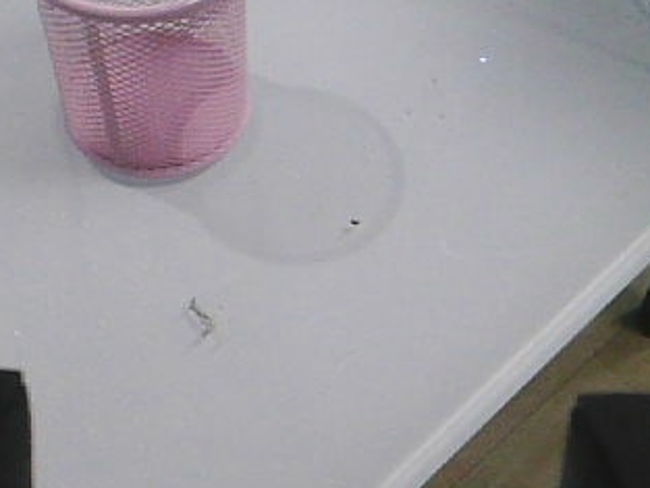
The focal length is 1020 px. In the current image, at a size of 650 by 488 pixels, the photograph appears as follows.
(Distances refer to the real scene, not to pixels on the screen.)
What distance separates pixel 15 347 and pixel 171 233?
0.075 meters

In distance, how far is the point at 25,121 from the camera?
17.27 inches

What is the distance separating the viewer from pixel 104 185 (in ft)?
1.388

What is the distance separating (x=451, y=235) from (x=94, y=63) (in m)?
0.158

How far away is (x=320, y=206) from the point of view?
1.390ft

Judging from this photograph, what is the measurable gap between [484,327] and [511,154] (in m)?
0.087

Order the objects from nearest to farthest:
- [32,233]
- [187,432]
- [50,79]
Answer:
[187,432] → [32,233] → [50,79]

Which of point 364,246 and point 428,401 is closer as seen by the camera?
point 428,401

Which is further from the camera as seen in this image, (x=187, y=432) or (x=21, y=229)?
(x=21, y=229)

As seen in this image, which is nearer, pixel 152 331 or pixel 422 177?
pixel 152 331

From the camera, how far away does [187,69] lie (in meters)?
0.373

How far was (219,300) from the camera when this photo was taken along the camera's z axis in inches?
15.65

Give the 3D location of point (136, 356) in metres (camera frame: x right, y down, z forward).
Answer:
(-0.071, 0.042, 0.384)

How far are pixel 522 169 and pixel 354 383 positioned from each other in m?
0.126

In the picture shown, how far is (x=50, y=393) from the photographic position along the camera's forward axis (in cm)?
37.4

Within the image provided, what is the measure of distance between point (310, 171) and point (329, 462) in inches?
5.03

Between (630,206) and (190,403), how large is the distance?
0.662 feet

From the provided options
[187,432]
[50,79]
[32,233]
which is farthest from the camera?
[50,79]

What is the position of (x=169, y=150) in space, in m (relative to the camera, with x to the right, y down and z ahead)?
(-0.063, -0.038, 0.412)

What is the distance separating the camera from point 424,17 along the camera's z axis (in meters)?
0.485

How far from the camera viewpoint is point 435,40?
1.567ft

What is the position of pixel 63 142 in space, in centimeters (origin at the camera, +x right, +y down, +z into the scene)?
(-11.2, -4.4, 43.4)

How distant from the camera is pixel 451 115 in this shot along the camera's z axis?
0.454m
